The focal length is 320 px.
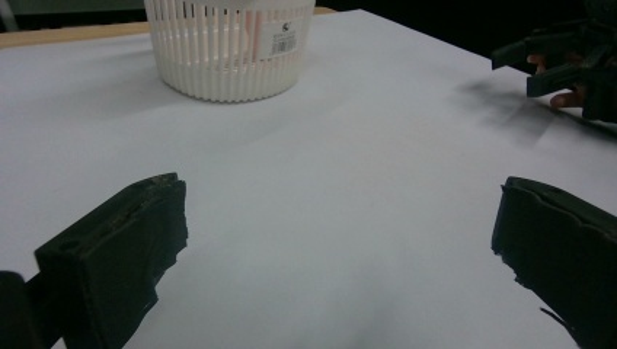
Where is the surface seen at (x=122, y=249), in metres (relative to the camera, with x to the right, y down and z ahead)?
(-0.038, 0.015, 0.065)

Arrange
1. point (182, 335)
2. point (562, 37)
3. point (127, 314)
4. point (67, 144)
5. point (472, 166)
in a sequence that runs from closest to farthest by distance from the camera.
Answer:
1. point (127, 314)
2. point (182, 335)
3. point (67, 144)
4. point (472, 166)
5. point (562, 37)

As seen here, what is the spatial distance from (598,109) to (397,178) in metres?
0.308

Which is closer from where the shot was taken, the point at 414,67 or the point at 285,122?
the point at 285,122

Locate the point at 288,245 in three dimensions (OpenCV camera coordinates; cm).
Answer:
(-1.2, 4.1, 18.6)

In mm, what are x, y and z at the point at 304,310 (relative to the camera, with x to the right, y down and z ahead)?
(-2, 68, 158)

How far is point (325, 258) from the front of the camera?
183 mm

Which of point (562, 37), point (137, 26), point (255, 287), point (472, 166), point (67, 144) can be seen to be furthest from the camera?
point (137, 26)

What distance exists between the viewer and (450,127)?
335mm

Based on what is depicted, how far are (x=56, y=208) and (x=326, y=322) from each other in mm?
162

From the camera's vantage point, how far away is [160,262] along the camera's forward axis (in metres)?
0.079

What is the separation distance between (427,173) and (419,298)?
12.0cm

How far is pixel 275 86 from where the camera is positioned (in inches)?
12.17

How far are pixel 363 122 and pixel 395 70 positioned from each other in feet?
0.551

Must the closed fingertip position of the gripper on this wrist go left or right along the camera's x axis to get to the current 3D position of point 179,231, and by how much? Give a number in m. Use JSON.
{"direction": "left", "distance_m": 0.045}

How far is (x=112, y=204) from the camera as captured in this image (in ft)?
0.230

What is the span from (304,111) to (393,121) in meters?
0.092

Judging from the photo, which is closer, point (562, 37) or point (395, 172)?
point (395, 172)

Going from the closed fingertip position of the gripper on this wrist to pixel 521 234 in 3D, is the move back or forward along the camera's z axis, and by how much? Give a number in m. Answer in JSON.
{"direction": "back", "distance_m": 0.037}

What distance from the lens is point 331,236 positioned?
196 mm

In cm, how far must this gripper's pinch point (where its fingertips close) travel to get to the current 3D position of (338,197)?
11.2

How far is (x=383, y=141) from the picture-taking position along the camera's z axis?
0.948 ft

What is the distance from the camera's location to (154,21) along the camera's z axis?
0.256m

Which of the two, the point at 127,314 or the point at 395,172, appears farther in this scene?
the point at 395,172

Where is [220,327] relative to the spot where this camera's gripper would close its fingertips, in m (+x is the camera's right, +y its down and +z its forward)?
(-0.050, 0.063, 0.031)

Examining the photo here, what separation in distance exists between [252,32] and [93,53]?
19.4cm

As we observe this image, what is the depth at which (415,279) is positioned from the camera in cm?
18.3
